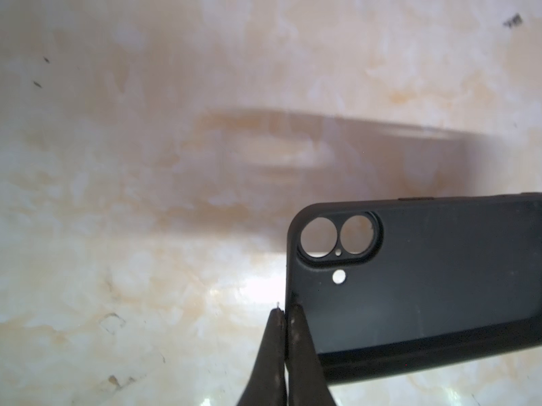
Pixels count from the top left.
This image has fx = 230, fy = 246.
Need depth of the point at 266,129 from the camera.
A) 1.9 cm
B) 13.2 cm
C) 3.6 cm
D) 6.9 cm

B

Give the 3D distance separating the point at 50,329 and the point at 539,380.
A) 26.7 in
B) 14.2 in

B

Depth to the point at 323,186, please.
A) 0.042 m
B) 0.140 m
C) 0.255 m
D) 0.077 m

B

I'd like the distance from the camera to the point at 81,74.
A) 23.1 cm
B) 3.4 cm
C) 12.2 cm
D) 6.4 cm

C

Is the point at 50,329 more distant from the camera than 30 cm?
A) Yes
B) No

B

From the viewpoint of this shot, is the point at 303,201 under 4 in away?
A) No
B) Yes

A

